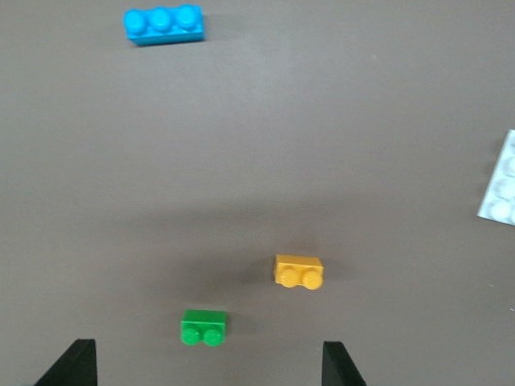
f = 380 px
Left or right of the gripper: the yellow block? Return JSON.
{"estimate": "right"}
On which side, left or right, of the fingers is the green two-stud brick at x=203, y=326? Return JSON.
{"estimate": "left"}
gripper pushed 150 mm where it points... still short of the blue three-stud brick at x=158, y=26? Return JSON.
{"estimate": true}
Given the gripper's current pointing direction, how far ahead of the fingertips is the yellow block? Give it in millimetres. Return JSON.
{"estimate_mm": 353}
